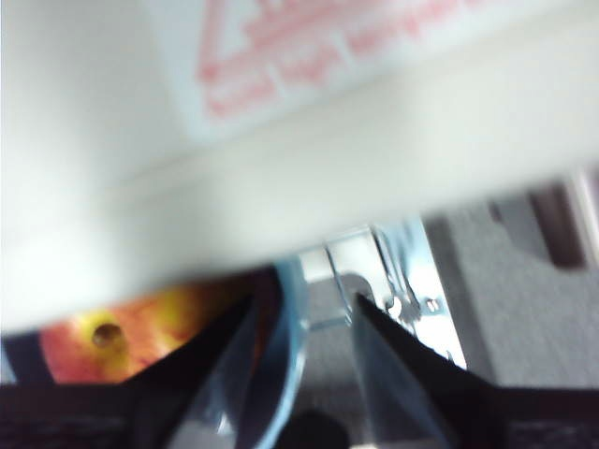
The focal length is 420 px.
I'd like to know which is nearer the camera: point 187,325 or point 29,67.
Point 29,67
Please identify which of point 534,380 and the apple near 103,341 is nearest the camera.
The apple near 103,341
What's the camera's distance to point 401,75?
Around 37 millimetres
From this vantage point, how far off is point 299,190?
Around 41 millimetres
